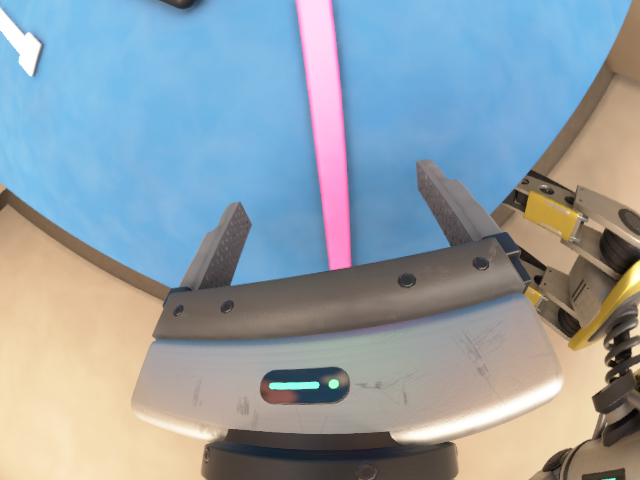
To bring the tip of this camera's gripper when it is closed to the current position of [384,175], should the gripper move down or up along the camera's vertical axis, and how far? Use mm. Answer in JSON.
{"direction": "up", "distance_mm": 23}

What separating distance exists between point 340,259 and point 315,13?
207mm

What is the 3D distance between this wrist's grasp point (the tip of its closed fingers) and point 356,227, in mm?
82

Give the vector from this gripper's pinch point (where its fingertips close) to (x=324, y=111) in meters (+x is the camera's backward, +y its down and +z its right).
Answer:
(-0.002, -0.058, -0.002)

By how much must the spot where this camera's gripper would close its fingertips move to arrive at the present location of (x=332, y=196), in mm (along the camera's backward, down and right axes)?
(-45, -6, 5)

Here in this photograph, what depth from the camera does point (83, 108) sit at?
0.444 ft

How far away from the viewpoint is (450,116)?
0.15 metres

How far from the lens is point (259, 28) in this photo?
11.9cm

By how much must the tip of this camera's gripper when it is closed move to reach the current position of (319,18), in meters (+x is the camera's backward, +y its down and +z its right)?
(0.039, -0.108, -0.005)

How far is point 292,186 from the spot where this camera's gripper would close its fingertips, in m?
0.06

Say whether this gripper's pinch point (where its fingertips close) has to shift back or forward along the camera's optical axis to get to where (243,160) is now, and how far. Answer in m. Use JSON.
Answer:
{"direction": "forward", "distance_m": 0.034}

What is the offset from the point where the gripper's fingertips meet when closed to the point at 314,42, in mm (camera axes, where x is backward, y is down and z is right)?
(28, -95, -8)

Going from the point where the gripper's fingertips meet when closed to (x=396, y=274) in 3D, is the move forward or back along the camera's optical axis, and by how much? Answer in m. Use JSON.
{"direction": "back", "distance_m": 0.089}

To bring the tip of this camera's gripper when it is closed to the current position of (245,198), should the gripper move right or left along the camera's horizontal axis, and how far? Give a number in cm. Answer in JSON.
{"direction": "left", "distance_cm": 6.9}

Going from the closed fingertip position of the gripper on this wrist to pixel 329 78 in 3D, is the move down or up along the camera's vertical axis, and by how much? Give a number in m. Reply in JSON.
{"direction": "up", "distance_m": 0.075}

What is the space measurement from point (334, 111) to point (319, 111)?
1.0 cm

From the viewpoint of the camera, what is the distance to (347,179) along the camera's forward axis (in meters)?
0.19

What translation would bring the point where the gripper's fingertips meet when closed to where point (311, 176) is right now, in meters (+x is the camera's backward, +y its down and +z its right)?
(-0.043, -0.022, -0.012)

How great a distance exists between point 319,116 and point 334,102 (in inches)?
0.56

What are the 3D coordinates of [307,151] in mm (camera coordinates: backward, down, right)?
(-179, -67, -9)
